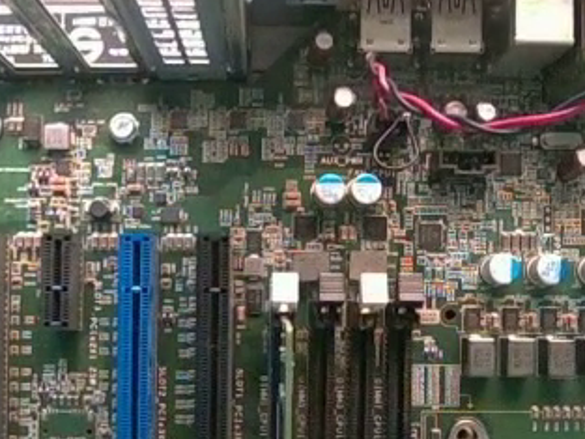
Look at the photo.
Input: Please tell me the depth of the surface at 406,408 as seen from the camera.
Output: roughly 19.4 cm
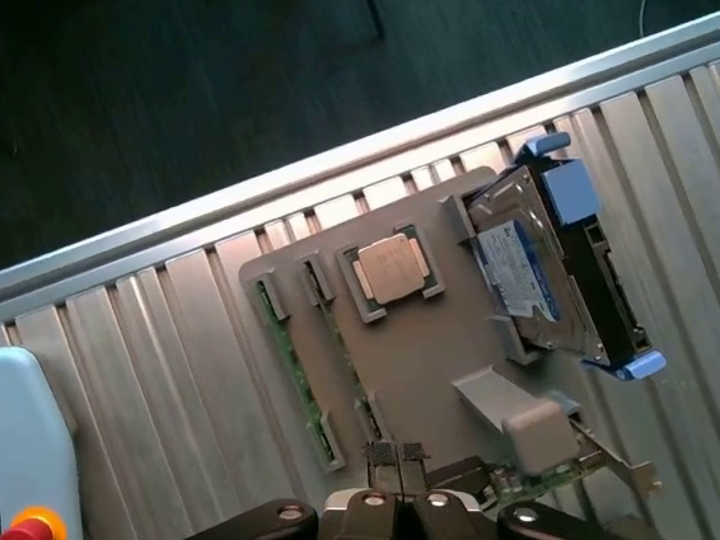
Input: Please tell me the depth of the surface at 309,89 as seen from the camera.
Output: roughly 124.9 cm
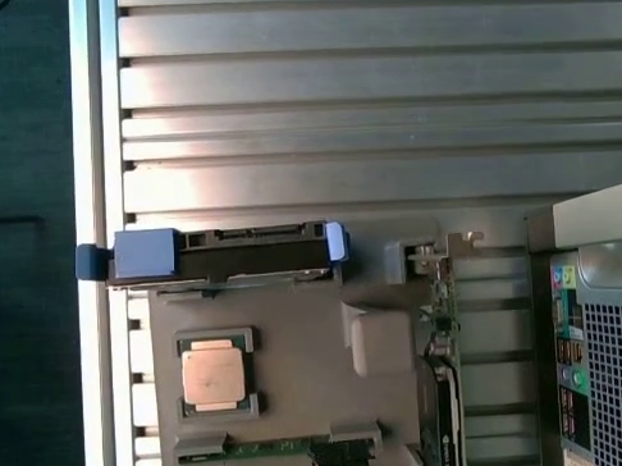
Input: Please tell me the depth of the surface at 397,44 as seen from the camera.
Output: roughly 40.2 cm
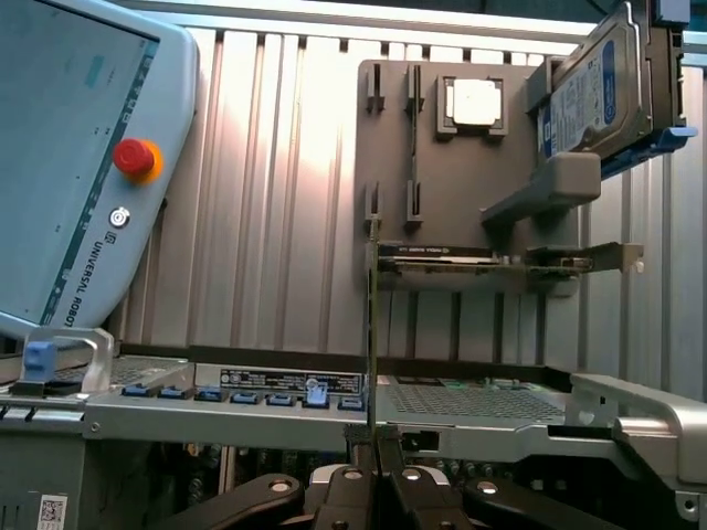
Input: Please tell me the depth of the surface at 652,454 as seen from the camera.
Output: roughly 22.9 cm
